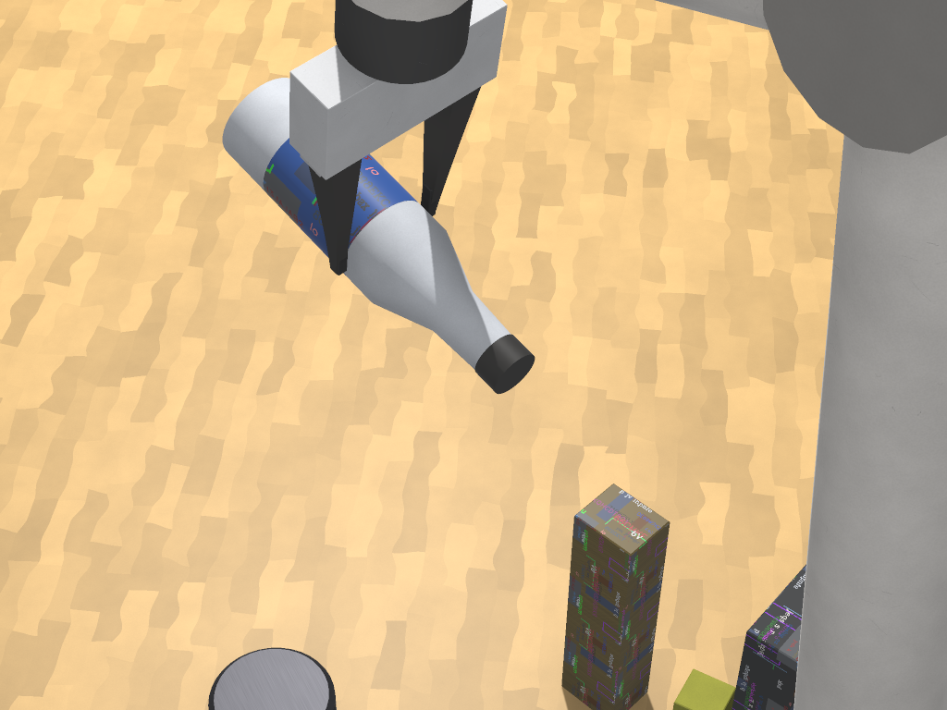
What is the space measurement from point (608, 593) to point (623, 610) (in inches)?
0.55

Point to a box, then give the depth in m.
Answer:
[613, 600], 1.144 m

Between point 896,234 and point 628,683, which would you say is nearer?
point 896,234

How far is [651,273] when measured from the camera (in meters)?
1.564

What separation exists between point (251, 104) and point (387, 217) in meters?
0.114

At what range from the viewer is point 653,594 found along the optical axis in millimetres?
1164

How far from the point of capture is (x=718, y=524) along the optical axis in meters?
1.360

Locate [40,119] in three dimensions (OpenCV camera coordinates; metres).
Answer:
(-0.413, -0.224, 1.713)

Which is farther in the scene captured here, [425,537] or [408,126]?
[425,537]

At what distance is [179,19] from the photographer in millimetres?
1835

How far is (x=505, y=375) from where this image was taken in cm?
99.6

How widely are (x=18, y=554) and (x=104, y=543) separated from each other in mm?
63

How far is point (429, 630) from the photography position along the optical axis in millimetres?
1287

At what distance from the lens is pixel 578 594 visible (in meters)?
1.172

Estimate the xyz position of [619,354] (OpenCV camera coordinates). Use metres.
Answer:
(0.121, 0.000, 1.491)

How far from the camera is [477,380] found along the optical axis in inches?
57.79

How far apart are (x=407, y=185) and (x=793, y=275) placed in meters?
0.360

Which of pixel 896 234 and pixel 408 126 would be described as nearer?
pixel 896 234
